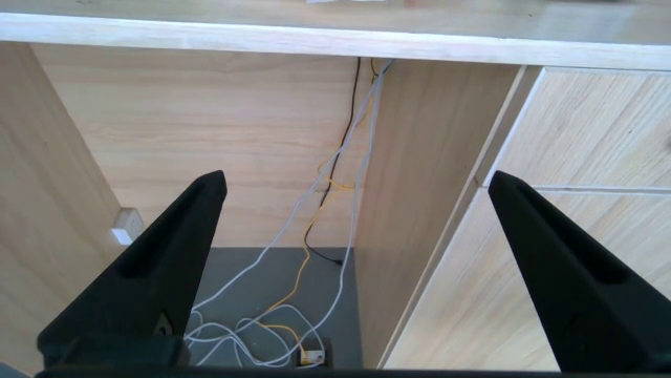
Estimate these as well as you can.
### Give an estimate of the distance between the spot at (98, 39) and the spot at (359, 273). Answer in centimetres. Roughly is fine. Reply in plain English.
Best guess: 92 centimeters.

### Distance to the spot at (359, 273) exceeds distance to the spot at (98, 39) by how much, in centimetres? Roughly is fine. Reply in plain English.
by 81 centimeters

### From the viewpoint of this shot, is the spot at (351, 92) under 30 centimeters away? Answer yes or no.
No

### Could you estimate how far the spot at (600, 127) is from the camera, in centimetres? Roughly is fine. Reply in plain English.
Depth: 32 centimeters.

